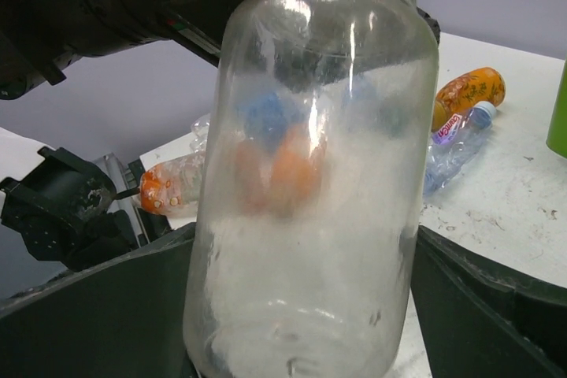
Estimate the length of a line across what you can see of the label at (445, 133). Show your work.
True size ≈ 4.9 cm
Endpoints: (436, 142), (462, 118)
Apparent size = √((462 − 436)² + (142 − 118)²) = 35 px
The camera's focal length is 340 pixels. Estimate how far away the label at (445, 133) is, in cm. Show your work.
Depth = focal length × true size / apparent size = 340 × 4.9 / 35 = 47.6 cm
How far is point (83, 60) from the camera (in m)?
0.531
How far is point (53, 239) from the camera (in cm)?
32.1
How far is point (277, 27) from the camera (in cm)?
9.6
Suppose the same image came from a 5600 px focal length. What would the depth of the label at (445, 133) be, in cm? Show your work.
Depth = focal length × true size / apparent size = 5600 × 4.9 / 35 = 784.0 cm
